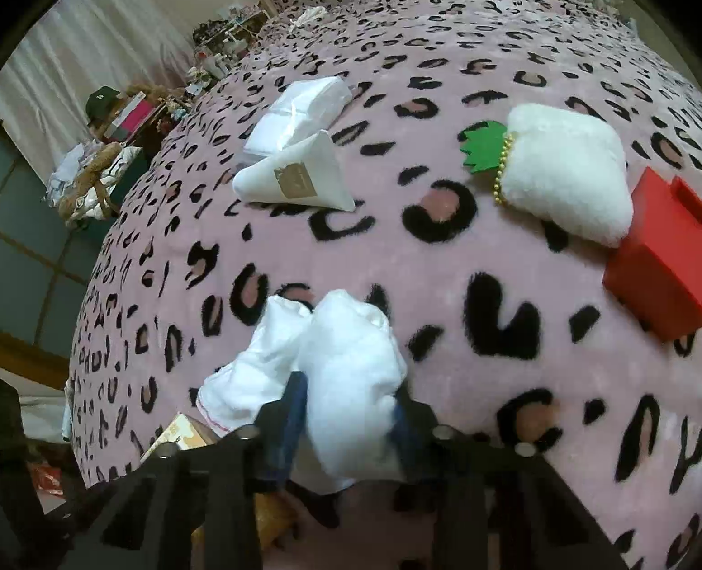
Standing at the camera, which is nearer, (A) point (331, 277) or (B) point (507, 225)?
(B) point (507, 225)

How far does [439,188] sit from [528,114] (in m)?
0.063

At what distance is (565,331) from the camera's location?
0.084 metres

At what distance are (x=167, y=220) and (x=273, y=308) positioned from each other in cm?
23.6

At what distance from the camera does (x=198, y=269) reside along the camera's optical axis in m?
0.196

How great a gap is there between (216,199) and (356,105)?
0.151 meters

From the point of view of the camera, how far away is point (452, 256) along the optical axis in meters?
0.113

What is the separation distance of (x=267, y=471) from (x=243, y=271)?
0.132m

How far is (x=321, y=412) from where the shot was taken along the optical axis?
0.295 ft

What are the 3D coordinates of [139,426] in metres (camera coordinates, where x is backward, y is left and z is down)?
(-0.174, 0.193, 0.125)

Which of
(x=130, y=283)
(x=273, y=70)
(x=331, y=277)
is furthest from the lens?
(x=273, y=70)

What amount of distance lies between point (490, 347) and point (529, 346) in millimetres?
16

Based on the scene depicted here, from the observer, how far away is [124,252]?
298 millimetres

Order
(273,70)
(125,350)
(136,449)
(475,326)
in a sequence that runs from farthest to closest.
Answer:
1. (273,70)
2. (125,350)
3. (136,449)
4. (475,326)

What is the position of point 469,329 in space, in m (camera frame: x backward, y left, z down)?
(-0.100, -0.046, 0.017)

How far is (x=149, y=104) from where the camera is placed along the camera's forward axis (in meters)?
0.872

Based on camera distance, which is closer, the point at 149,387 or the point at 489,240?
the point at 489,240

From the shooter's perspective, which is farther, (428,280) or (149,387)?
(149,387)

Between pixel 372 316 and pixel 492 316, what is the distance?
4.8cm

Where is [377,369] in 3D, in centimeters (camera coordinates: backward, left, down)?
(-9.3, -0.9, 2.9)

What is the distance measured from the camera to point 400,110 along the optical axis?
17.6cm

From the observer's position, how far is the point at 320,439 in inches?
3.45

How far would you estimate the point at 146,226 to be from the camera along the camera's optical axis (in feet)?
0.945
